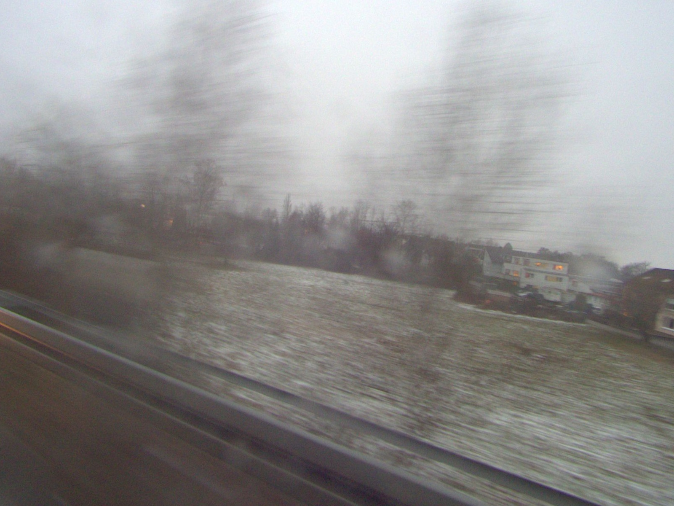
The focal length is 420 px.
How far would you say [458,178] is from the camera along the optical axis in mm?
8325

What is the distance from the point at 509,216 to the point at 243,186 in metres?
5.61

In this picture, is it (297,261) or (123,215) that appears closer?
(123,215)

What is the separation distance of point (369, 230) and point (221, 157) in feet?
12.0

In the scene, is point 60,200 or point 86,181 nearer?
point 86,181

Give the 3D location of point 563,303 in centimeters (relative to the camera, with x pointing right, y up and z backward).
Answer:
(444, -95, -805)

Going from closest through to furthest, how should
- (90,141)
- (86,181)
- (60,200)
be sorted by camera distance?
1. (86,181)
2. (60,200)
3. (90,141)

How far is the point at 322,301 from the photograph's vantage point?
898 centimetres

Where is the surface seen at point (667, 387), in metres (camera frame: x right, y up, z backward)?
(25.72, -10.02, -31.55)

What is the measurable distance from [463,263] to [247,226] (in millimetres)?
4650

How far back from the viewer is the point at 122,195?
8.75m

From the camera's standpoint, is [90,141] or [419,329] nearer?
[419,329]

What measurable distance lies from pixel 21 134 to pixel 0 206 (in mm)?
2020

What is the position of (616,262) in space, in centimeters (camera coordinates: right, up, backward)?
(507, -16, -744)

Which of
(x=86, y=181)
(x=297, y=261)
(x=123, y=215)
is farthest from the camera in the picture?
(x=86, y=181)

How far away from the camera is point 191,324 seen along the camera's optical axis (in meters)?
8.08

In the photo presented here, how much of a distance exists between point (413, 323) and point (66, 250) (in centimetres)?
844

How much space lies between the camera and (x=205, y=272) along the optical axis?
8701mm

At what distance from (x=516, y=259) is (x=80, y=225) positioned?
12383 millimetres

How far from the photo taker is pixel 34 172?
467 inches

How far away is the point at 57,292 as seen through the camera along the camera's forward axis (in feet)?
38.7

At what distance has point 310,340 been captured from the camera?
2961 centimetres

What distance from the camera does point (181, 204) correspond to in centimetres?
760
